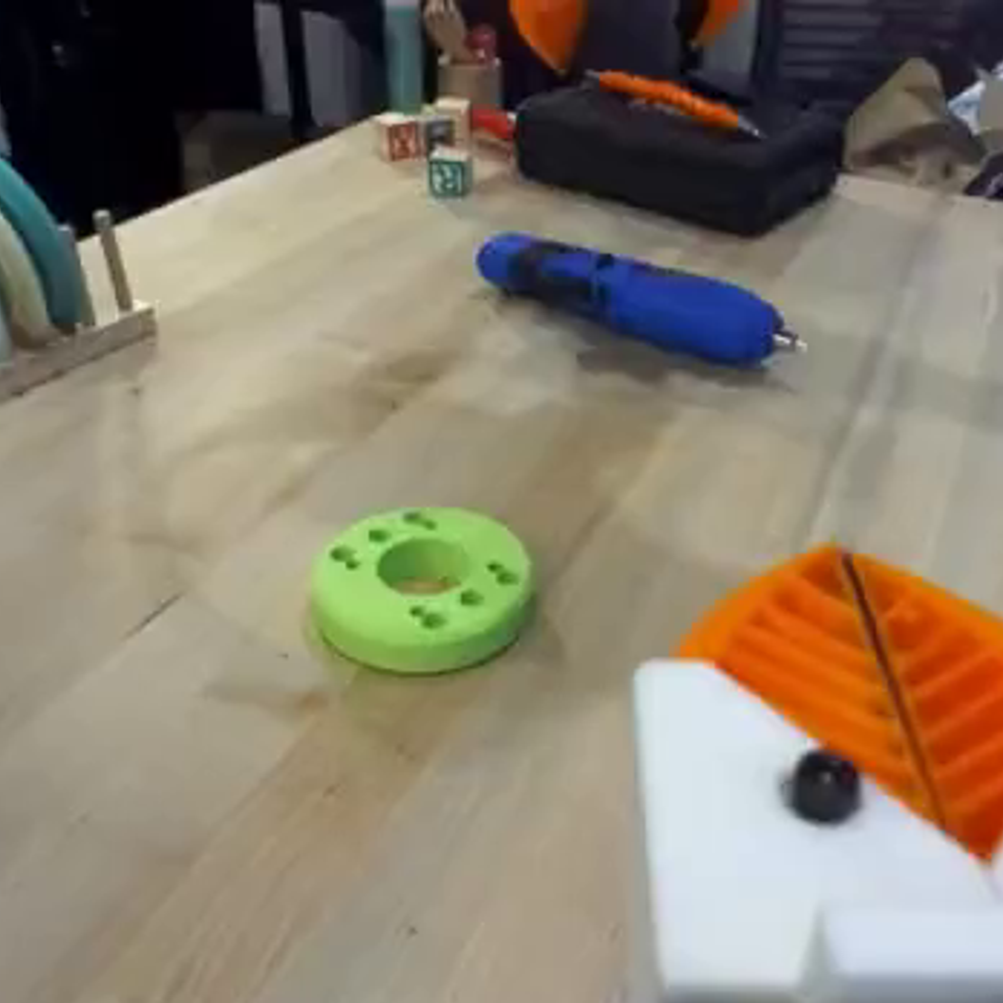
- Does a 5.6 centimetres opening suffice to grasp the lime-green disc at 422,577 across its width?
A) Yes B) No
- B) No
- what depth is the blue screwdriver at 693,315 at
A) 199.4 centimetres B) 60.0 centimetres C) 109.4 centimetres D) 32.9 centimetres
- B) 60.0 centimetres
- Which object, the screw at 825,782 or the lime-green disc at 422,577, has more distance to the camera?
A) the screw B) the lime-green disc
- B) the lime-green disc
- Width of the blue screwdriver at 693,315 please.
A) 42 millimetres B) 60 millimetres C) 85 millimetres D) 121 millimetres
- A) 42 millimetres
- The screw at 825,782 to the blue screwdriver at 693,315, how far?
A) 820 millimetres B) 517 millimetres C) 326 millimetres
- B) 517 millimetres
